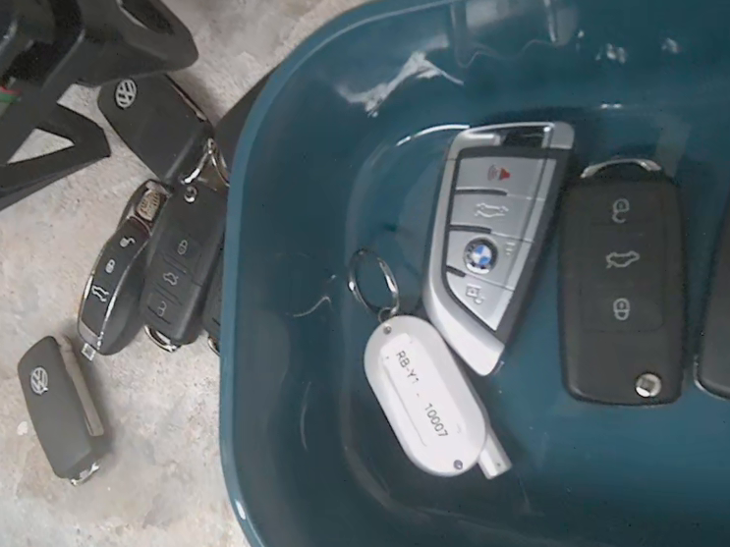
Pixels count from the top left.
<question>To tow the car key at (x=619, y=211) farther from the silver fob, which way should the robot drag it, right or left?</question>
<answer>Right.</answer>
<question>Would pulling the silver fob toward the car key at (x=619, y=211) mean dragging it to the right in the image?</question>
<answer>Yes.</answer>
